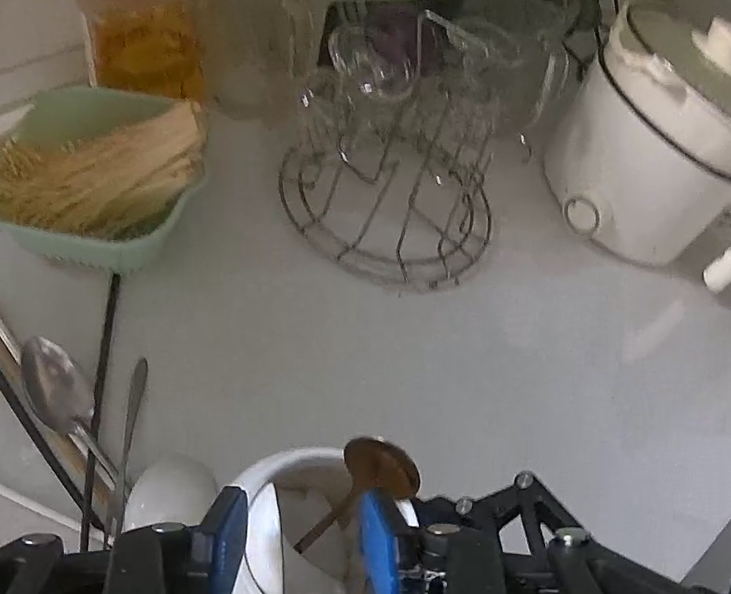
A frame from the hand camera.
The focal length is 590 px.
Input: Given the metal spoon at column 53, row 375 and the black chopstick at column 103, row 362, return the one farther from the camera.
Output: The black chopstick is further.
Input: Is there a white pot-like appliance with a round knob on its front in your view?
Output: Yes, at the upper right.
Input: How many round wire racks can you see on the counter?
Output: There is one round wire rack.
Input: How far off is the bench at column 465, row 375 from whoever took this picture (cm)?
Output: I'd say 39.2 cm.
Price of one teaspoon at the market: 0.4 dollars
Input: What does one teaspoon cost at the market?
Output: 0.4 dollars.
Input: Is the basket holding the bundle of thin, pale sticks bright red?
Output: No, that basket is pale green.
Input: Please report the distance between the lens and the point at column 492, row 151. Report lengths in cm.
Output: 53.1 cm or so.
